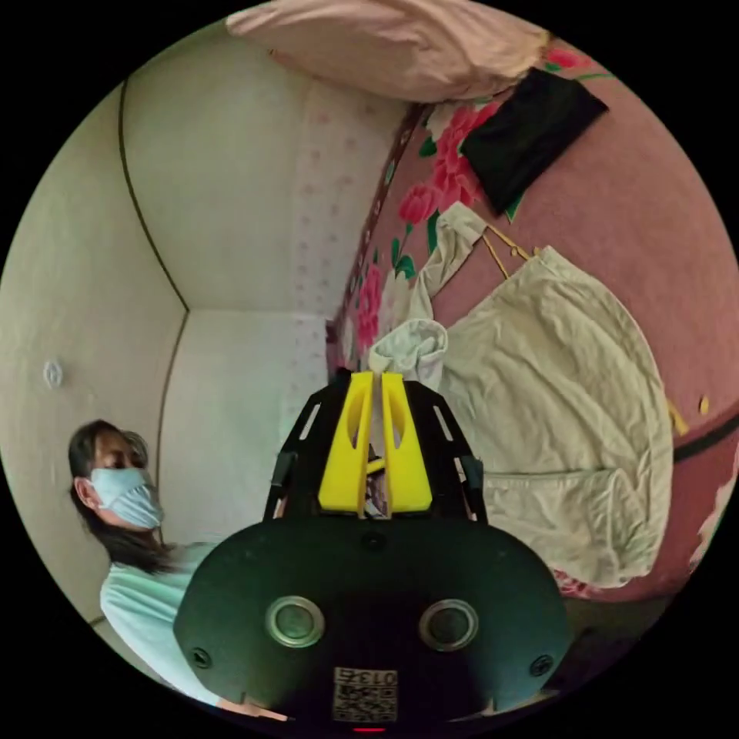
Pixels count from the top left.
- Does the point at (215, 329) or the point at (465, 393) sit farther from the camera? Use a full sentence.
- Of the point at (215, 329) and the point at (465, 393), the one sitting further away is the point at (215, 329).
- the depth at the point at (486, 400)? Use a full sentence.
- The depth of the point at (486, 400) is 12.7 inches.
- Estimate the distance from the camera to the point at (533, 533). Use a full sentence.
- The range from the camera to the point at (533, 533) is 7.5 inches.
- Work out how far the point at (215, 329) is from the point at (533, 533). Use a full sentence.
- Going straight from the point at (215, 329) to the point at (533, 533) covers 106.3 inches.
